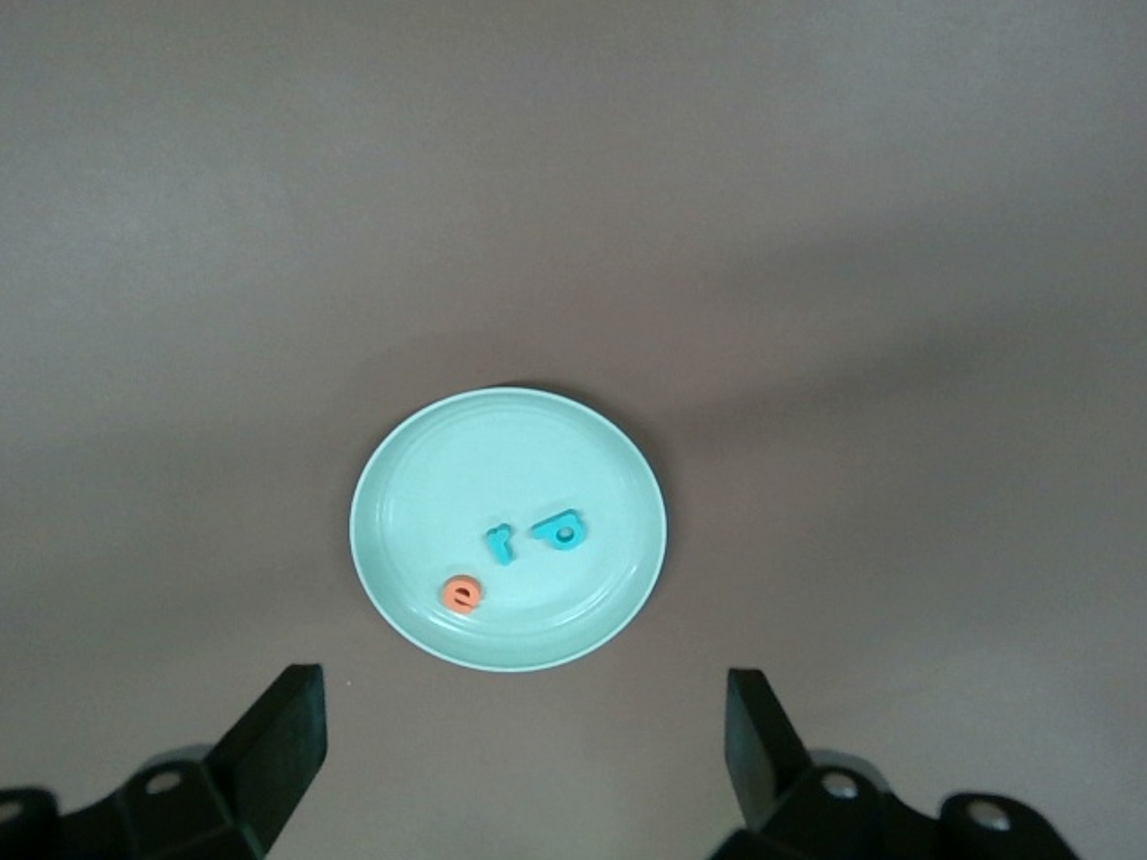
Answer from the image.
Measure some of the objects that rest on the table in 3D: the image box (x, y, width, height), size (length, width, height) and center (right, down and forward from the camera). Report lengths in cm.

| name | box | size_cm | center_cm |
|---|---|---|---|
| turquoise plate | [351, 387, 316, 285] | [19.3, 19.1, 1.7] | [-4.1, 6.8, 45.2] |

